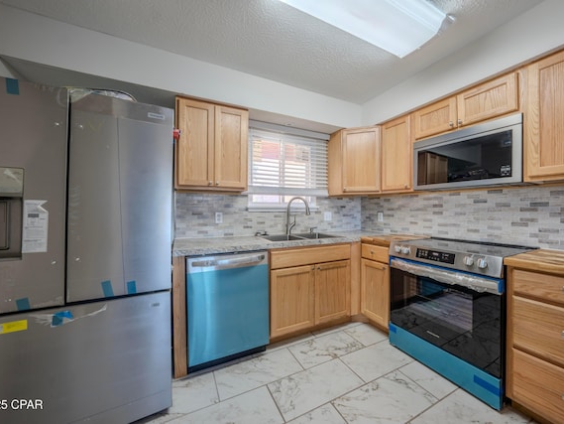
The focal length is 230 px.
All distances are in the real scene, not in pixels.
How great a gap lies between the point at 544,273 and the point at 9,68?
11.5ft

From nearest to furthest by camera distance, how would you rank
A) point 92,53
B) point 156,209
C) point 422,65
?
1. point 156,209
2. point 92,53
3. point 422,65

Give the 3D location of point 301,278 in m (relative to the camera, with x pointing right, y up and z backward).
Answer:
(0.19, -0.61, -2.10)

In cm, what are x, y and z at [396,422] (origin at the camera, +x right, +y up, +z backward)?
(66, -120, -129)

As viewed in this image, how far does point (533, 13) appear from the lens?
1.40 m

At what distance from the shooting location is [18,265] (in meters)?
1.10

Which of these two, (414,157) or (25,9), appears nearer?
(25,9)

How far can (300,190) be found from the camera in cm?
279

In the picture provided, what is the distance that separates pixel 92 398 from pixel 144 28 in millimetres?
2264

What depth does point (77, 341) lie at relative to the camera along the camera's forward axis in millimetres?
1190

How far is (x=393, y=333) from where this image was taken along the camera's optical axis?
6.61 ft

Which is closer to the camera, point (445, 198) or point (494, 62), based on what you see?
point (494, 62)

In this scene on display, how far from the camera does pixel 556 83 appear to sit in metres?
1.33

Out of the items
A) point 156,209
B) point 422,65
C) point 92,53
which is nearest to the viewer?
point 156,209

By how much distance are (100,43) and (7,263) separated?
1.54 m

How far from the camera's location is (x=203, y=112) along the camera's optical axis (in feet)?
6.55

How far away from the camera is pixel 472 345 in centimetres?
146

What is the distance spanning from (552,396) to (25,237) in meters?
2.76

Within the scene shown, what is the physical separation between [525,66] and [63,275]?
3.00 meters

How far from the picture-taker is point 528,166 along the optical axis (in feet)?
4.74

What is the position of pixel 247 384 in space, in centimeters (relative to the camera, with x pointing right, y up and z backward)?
(-24, -120, -161)

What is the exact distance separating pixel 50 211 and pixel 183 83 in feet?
4.36

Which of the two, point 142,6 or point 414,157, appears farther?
point 414,157
